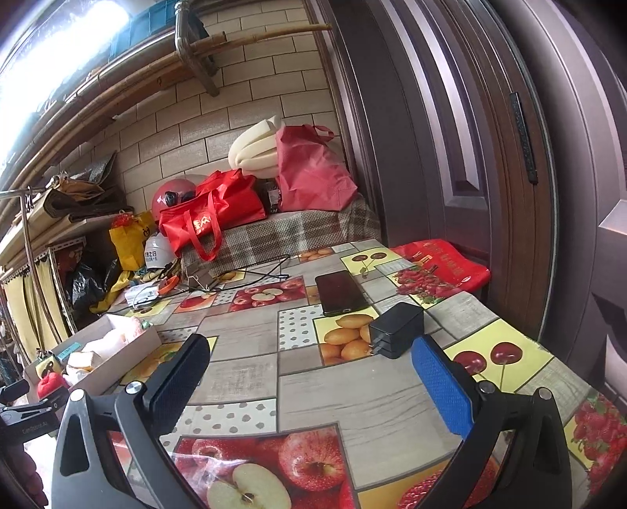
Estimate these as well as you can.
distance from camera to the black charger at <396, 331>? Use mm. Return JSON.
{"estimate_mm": 244}
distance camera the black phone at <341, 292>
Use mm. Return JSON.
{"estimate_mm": 436}
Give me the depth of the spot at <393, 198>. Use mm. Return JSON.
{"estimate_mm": 792}
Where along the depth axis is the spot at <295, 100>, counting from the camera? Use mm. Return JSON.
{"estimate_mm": 1010}
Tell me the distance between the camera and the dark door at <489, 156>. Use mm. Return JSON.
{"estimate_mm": 420}
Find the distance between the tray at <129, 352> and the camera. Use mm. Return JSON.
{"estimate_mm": 293}
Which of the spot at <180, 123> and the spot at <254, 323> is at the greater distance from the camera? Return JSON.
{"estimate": "spot at <180, 123>"}
